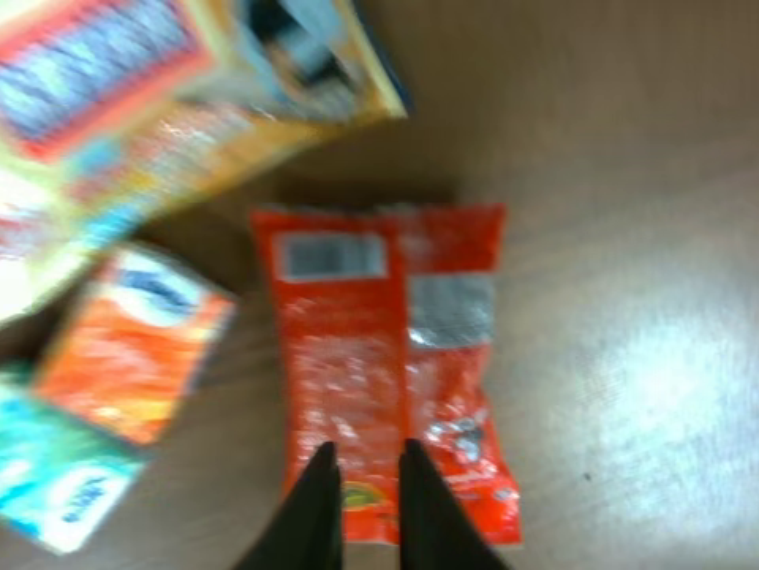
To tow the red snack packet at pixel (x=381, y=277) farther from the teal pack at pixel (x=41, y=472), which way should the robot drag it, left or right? right
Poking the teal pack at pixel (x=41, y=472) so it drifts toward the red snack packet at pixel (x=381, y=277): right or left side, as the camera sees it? left
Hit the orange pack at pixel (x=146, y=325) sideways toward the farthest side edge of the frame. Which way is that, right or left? right
